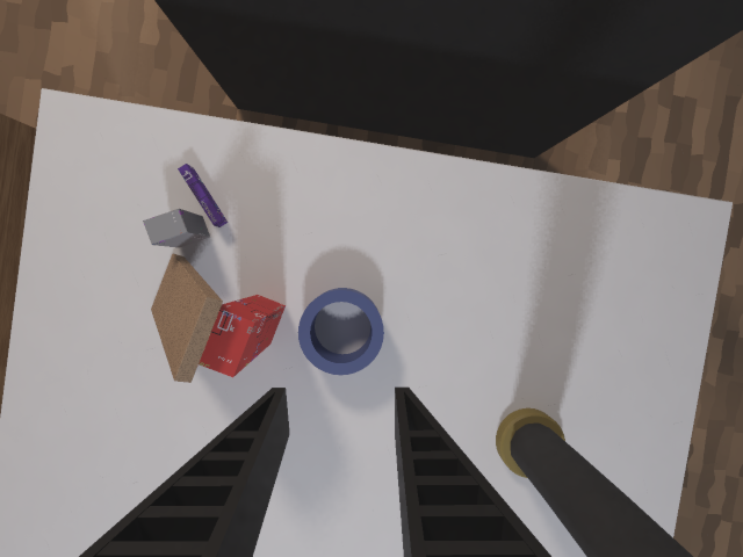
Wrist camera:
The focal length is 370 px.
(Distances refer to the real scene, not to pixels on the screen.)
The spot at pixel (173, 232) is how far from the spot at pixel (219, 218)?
6.2cm.

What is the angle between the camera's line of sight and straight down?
3 deg.

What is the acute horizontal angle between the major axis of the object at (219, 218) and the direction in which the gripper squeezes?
59 deg.

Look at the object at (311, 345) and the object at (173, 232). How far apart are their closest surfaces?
16.0cm.

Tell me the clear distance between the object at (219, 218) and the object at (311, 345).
15.3cm.

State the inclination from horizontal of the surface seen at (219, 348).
0 deg.

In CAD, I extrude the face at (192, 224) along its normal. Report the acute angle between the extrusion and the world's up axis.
90 deg.

